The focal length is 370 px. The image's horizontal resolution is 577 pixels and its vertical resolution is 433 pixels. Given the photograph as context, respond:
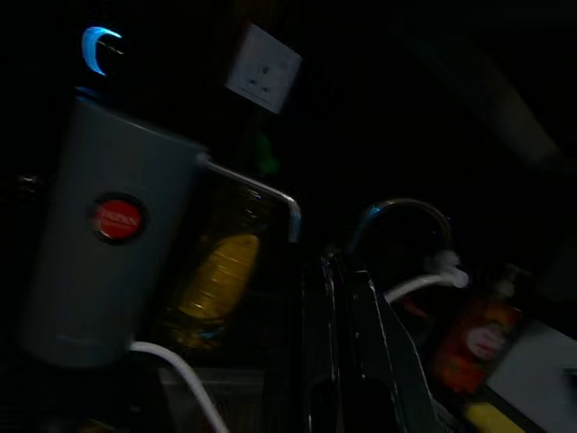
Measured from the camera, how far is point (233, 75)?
0.44m

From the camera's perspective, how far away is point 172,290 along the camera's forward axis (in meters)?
0.46

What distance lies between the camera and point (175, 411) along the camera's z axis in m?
0.41

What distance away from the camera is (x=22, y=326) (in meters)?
0.32

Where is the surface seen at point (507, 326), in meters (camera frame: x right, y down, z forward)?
(0.396, 0.207, 0.674)

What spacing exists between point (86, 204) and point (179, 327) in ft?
0.76

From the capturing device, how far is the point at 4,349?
33.6 cm

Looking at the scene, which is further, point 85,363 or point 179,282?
point 179,282

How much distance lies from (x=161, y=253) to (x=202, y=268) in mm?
108

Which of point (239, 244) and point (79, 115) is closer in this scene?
point (79, 115)

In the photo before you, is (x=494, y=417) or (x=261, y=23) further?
(x=494, y=417)

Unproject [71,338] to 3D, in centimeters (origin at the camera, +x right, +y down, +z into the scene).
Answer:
(-20.2, 11.4, 33.2)

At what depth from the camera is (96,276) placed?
320mm

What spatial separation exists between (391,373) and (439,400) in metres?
0.74

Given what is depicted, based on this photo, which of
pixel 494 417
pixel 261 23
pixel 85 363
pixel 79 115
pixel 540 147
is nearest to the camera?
pixel 79 115

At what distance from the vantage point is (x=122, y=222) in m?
0.31

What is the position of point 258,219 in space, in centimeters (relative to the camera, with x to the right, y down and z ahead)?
(-4.4, 0.7, 47.2)

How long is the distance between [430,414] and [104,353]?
15.00 inches

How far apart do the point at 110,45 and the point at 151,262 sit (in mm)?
222

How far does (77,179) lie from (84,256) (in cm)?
6.6

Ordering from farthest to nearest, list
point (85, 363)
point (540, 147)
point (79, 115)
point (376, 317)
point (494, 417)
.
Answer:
point (540, 147) → point (494, 417) → point (85, 363) → point (79, 115) → point (376, 317)

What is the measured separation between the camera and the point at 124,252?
326mm

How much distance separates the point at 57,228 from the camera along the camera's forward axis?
0.987 feet
